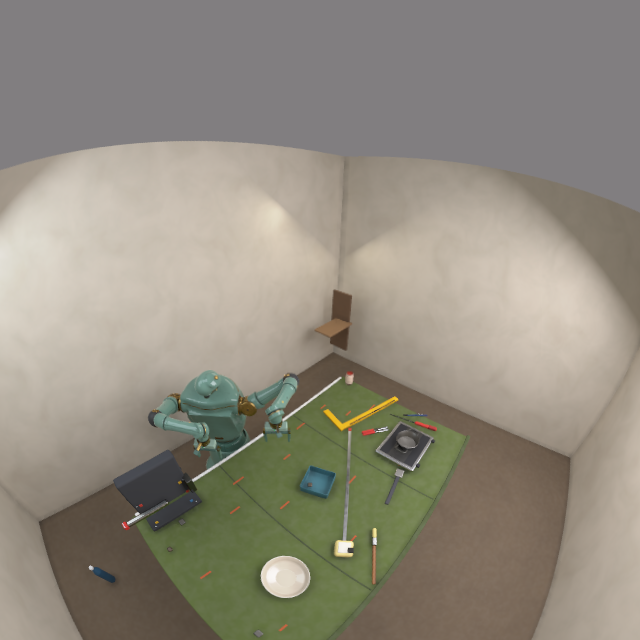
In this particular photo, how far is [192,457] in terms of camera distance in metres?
2.253

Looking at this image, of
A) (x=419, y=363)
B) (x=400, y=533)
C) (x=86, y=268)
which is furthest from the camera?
(x=419, y=363)

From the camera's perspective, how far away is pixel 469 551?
1.445 metres

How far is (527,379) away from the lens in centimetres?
227.9

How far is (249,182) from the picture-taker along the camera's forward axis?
2.089 metres

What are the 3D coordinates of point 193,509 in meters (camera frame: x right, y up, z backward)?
(-0.686, -1.028, -1.182)

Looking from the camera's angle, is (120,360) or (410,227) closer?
(120,360)

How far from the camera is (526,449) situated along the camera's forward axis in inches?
89.73

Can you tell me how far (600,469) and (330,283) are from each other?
3.577m

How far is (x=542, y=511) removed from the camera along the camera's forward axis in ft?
5.197

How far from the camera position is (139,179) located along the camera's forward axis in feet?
4.643

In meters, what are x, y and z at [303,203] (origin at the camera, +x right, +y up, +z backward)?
(-0.164, 1.157, -2.637)

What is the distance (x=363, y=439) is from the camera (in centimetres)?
173.2

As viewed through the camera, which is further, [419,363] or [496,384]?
[419,363]

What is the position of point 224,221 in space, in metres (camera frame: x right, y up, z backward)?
(-0.756, 0.779, -2.054)

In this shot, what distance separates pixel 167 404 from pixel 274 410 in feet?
2.207

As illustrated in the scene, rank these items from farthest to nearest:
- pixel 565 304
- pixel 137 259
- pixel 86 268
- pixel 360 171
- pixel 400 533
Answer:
pixel 360 171
pixel 565 304
pixel 137 259
pixel 86 268
pixel 400 533

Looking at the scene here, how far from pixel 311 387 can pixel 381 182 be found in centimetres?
245.4

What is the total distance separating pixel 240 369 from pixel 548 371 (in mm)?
3098

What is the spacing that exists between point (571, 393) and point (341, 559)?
8.601 ft

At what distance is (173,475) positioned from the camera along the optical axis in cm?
105.2

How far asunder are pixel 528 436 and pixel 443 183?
9.381 feet

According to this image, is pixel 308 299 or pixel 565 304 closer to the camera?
pixel 565 304
